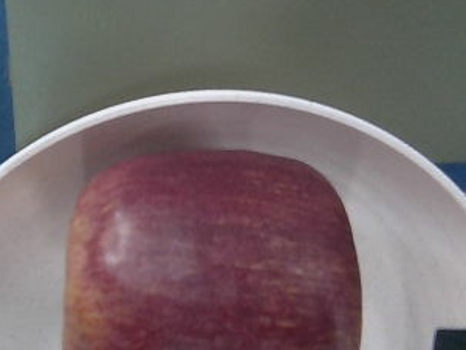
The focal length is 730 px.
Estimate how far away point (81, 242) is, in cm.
16.7
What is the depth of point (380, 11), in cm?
22.0
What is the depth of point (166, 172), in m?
0.170
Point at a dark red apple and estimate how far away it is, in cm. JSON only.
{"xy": [214, 291], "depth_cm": 15.3}
